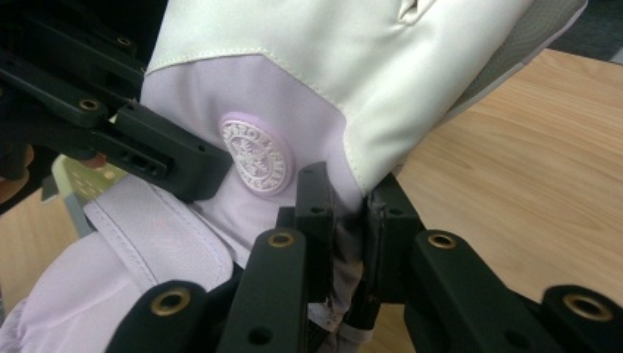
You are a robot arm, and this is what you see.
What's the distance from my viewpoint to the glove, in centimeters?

Roughly 8.2 cm

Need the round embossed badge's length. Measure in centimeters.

Roughly 2.5 cm

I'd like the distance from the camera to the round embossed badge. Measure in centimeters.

Roughly 9.3 cm

